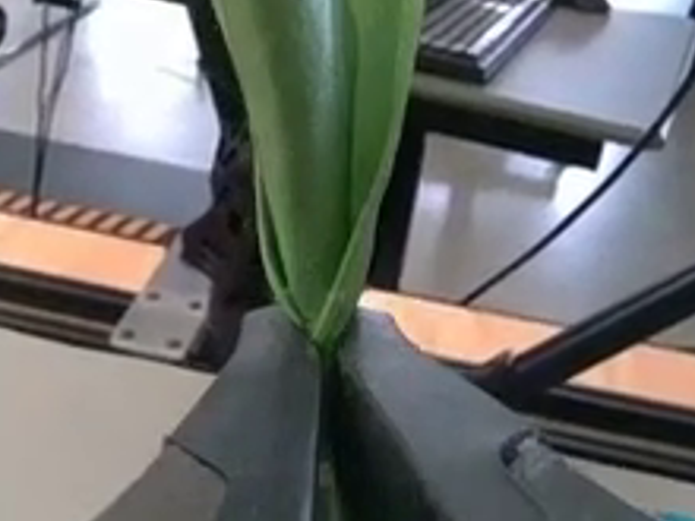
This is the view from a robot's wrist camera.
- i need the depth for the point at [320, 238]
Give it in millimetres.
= 102
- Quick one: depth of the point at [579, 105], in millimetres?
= 1091
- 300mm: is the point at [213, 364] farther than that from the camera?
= Yes.
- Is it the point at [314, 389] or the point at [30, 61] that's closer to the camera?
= point at [314, 389]
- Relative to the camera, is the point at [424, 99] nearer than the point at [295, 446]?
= No.
